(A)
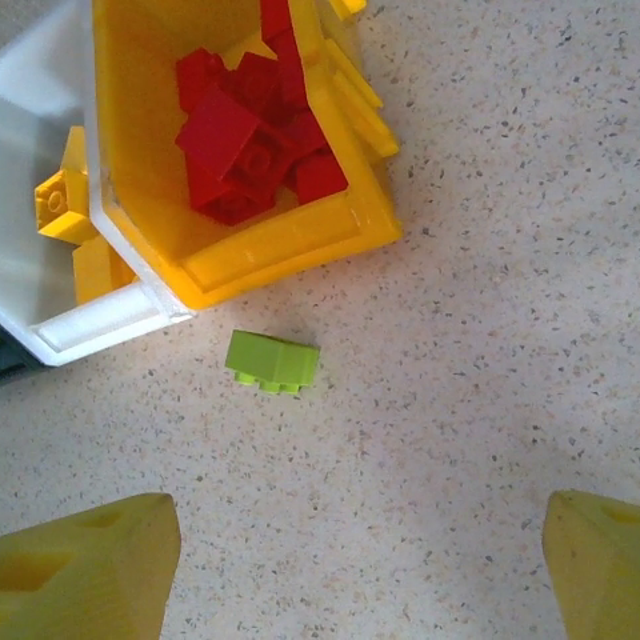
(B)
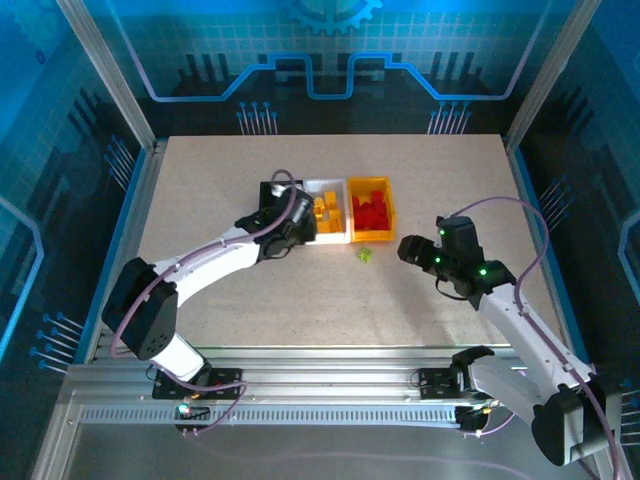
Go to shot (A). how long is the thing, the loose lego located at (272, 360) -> Approximately 4.3 centimetres
